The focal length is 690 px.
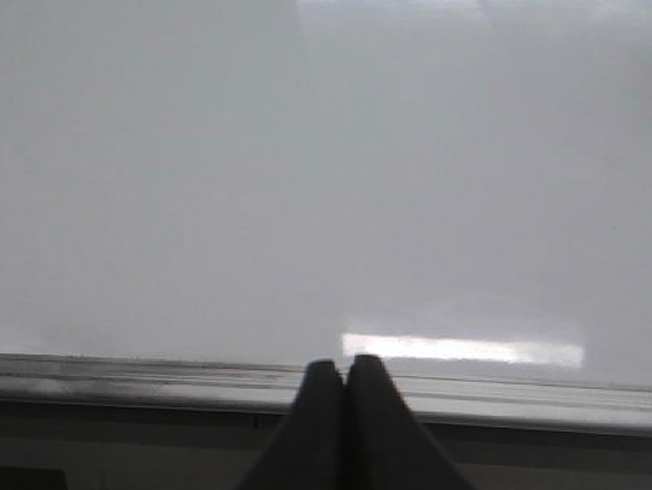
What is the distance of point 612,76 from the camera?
0.31 m

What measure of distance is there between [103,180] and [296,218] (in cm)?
10.0

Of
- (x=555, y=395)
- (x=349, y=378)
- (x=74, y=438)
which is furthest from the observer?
(x=74, y=438)

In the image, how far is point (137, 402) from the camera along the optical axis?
32.8cm

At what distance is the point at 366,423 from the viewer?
0.09m

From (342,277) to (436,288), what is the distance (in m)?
0.04

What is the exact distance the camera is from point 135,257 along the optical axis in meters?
0.34

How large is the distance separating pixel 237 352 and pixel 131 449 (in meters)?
0.10

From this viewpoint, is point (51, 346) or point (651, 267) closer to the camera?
point (651, 267)

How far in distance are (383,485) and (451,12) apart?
28.3 centimetres

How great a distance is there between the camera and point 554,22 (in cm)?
31.5

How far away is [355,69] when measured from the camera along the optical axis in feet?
1.08

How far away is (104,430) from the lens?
37.2cm

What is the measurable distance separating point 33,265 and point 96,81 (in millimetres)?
96

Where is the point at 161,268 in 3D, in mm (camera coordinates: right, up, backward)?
(-79, -11, -339)

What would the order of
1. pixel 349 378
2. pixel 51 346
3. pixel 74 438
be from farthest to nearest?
pixel 74 438 → pixel 51 346 → pixel 349 378

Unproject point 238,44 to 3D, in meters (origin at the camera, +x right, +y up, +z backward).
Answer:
(-0.043, 0.097, -0.338)

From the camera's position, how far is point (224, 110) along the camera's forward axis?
1.112 feet

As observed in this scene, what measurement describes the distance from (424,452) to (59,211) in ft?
1.00

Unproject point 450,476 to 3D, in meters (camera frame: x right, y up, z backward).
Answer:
(0.014, -0.026, -0.080)

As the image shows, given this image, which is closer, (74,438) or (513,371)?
(513,371)

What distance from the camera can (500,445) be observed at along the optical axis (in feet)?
1.05

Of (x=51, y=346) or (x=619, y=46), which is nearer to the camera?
(x=619, y=46)
